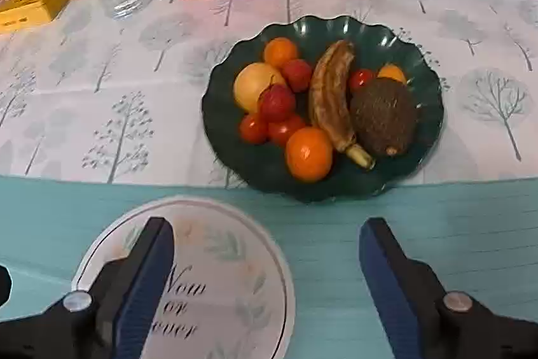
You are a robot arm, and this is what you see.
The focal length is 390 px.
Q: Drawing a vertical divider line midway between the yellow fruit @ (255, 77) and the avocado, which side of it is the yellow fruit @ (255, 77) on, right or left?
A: left
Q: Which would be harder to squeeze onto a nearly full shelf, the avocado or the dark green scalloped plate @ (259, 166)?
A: the dark green scalloped plate
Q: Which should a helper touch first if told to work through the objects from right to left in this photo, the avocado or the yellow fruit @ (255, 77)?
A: the avocado
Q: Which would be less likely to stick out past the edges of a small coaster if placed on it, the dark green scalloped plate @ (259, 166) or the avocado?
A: the avocado
